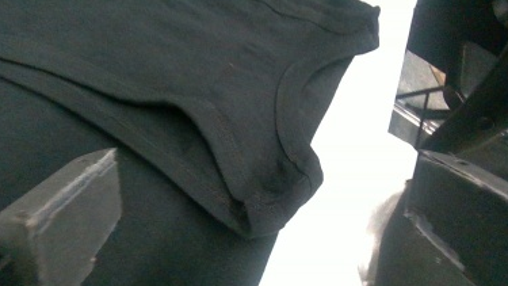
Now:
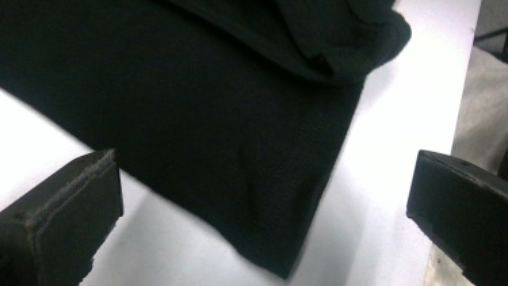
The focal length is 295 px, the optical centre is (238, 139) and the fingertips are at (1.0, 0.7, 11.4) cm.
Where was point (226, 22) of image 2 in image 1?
[163, 154]
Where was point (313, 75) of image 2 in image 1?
[235, 224]
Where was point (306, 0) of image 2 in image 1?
[237, 134]
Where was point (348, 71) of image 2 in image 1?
[264, 229]
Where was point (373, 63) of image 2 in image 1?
[286, 218]
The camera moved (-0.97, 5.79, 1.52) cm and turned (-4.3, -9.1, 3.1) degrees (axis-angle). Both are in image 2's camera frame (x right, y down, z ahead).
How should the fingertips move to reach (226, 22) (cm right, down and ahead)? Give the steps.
Same point in image 1: (163, 154)
Lens distortion: small
Corrected for the turn = (163, 154) rotated by (4.3, 9.1, -3.1) degrees = (212, 134)
Shift in y = 134 − 22 = 112 px
Pixels from centre = 134 − 139 = -5 px
Depth = (focal length × move down − pixels from centre × move ahead) / shift = (295 × 5.79 − (-5) × 1.52) / 112 = (1708.05 − (-7.6)) / 112 = 1715.65 / 112 = 15.3 cm
Right of the camera = (x − centre x) × depth / focal length = (226 − 238) × 15.3 / 295 = -0.6 cm
Down from the camera = (y − centre y) × depth / focal length = (22 − 139) × 15.3 / 295 = -6.1 cm
Offset = (right, down, depth) − fingertips = (-0.6, -6.1, 15.3) − (1.0, 0.7, 11.4) = (-1.6, -6.8, 3.9) cm
Between the fingers? no
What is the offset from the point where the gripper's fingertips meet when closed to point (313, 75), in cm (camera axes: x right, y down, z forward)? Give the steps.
Same point in image 1: (235, 224)
Lens distortion: small
Corrected for the turn = (235, 224) rotated by (4.3, 9.1, -3.1) degrees = (286, 200)
Shift in y = 200 − 75 = 125 px
Pixels from centre = 200 − 139 = 61 px
Depth = (focal length × move down − pixels from centre × move ahead) / shift = (295 × 5.79 − 61 × 1.52) / 125 = (1708.05 − 92.72) / 125 = 1615.33 / 125 = 12.9 cm
Right of the camera = (x − centre x) × depth / focal length = (313 − 238) × 12.9 / 295 = 3.3 cm
Down from the camera = (y − centre y) × depth / focal length = (75 − 139) × 12.9 / 295 = -2.8 cm
Offset = (right, down, depth) − fingertips = (3.3, -2.8, 12.9) − (1.0, 0.7, 11.4) = (2.3, -3.5, 1.5) cm
Between the fingers? no
